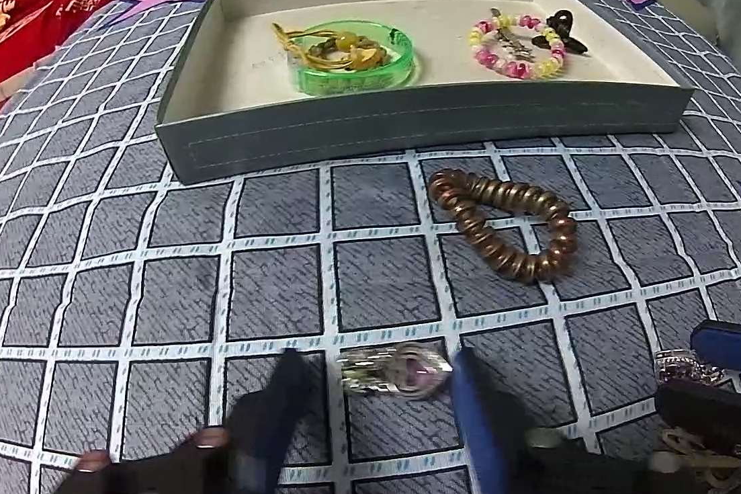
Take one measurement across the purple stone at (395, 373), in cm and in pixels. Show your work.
Real size ≈ 1.7 cm
Endpoints: (395, 344), (395, 396)
Apparent size = 396 - 344 = 52 px
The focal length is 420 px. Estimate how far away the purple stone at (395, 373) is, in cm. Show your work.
Depth = focal length · real size / apparent size = 420 · 1.7 / 52 = 13.7 cm
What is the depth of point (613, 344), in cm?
13.1
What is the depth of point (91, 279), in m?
0.147
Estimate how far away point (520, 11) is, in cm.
30.8
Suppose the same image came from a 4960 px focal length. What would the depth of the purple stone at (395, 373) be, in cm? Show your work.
Depth = focal length · real size / apparent size = 4960 · 1.7 / 52 = 162.2 cm
